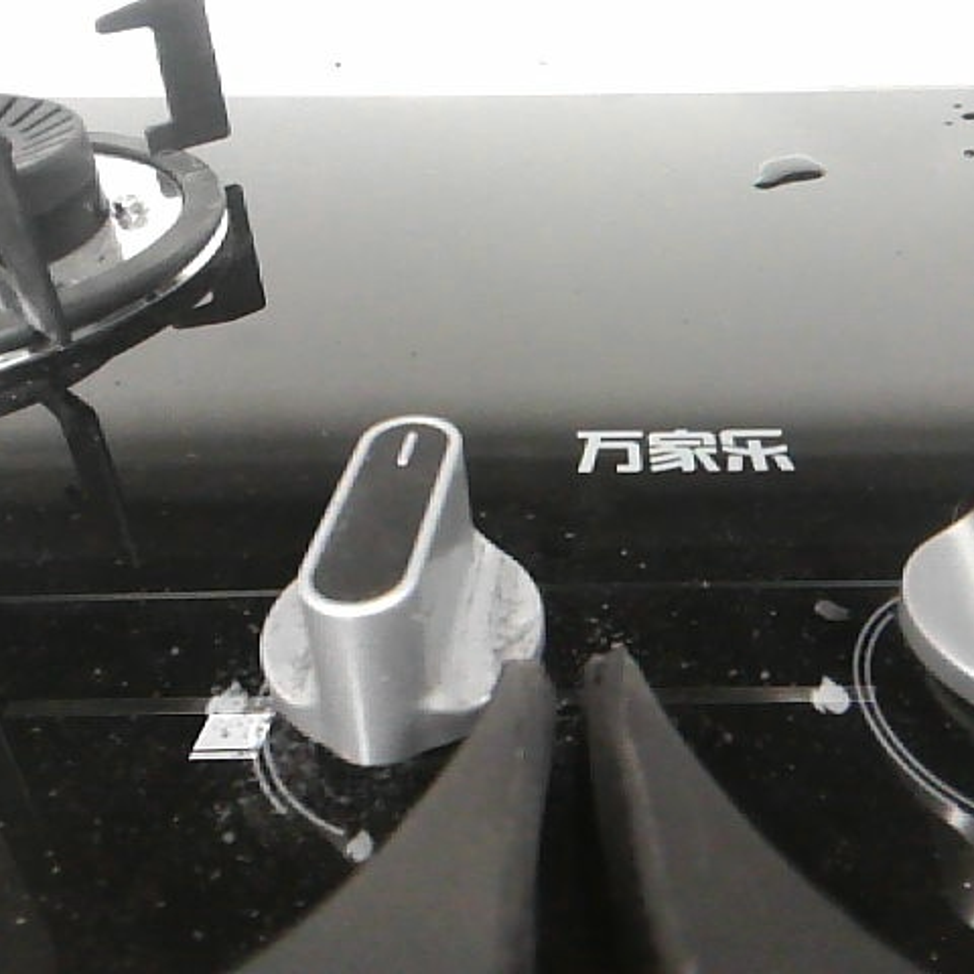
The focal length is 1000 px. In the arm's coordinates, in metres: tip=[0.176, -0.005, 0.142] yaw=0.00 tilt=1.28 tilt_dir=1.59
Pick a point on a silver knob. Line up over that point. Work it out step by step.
Silver knob: pixel (398, 589)
Spot straight below the gripper: (573, 895)
Error right in the image: about -0.021 m
Error up in the image: about 0.018 m
Image right, in the arm's axes = (cos(yaw), sin(yaw)) = (cos(0.00), sin(0.00)) = (1.000, 0.000)
Image up, in the arm's axes = (-sin(yaw), cos(yaw)) = (0.000, 1.000)
Move = error right * image right + error up * image up = -0.021 * (1.000, 0.000) + 0.018 * (0.000, 1.000) = (-0.021, 0.018) m
Target = tip + move = (0.176, -0.005) + (-0.021, 0.018) = (0.155, 0.013) m
Distance to move = sqrt((-0.021)^2 + 0.018^2) = 0.028 m
Lined up before moving (within 0.02 m)? 0.028 >= 0.02, so no
